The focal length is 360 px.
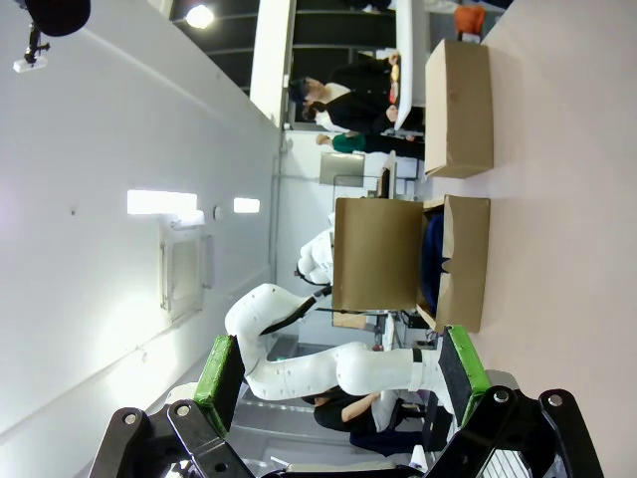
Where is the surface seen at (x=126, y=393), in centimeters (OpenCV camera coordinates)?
(-126.2, 96.7, 203.3)

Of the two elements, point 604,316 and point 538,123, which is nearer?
point 604,316

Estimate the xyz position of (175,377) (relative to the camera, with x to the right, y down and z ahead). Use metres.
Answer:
(-1.178, 1.080, 2.715)

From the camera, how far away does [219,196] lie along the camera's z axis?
3.608 m

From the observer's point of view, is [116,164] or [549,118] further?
[116,164]

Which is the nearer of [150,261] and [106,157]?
[106,157]

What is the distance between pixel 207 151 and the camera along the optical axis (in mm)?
3251

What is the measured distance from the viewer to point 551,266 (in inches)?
14.39

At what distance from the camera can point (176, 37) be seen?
2401 millimetres

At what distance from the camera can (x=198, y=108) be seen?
2977 millimetres

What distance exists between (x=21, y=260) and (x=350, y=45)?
17.647 ft

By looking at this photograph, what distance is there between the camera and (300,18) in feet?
16.802

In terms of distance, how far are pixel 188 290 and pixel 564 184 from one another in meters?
3.039

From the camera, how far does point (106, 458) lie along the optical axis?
7.8 centimetres

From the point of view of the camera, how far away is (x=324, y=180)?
5274 mm

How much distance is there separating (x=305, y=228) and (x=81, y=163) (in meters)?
3.882

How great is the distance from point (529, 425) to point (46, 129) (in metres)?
1.961
